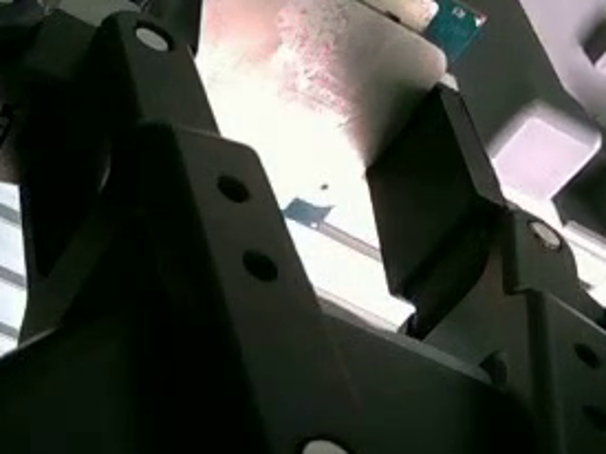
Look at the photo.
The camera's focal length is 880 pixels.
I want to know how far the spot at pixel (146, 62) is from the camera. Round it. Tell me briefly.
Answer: 10 centimetres, roughly.
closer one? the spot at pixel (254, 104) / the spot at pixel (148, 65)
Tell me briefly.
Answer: Looks like the spot at pixel (148, 65).
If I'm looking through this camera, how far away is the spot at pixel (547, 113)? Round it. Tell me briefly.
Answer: Looks like 24 centimetres.
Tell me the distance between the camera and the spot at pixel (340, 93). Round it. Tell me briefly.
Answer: Maybe 15 centimetres.
